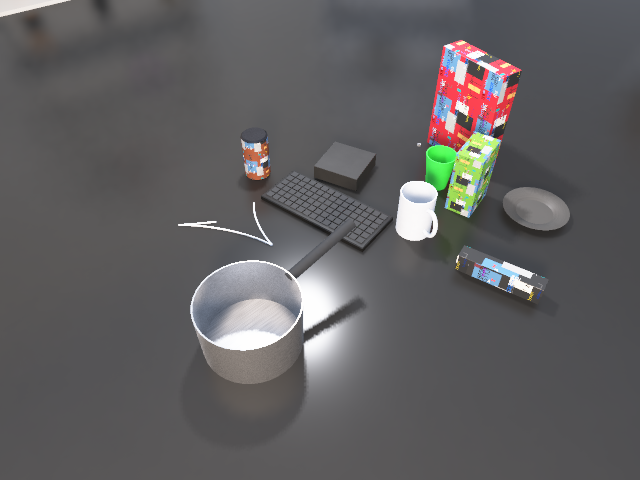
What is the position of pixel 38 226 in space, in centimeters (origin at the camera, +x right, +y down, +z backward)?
(-66.3, -3.2, -124.0)

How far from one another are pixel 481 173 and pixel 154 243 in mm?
751

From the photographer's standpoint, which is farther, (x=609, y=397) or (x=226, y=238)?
(x=226, y=238)

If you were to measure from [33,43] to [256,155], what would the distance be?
3.909 feet

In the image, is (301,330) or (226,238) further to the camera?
(226,238)

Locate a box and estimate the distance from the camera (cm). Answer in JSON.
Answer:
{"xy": [471, 96], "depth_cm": 126.6}

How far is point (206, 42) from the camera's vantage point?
1.914 metres

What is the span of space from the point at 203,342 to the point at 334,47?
1330 millimetres

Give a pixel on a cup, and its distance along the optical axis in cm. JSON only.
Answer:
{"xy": [439, 170], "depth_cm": 127.2}

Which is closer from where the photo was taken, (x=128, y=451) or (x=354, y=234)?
(x=128, y=451)

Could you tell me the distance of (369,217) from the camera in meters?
1.233

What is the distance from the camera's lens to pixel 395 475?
837mm

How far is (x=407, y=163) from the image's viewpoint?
1.405 meters

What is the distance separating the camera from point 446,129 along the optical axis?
4.548ft

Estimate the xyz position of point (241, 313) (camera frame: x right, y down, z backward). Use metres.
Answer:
(-0.157, 0.147, -1.055)

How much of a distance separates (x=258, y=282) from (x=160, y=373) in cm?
24.7

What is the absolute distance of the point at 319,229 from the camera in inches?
48.24

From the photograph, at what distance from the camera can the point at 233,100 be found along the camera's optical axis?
163.2cm

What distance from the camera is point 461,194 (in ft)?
4.019
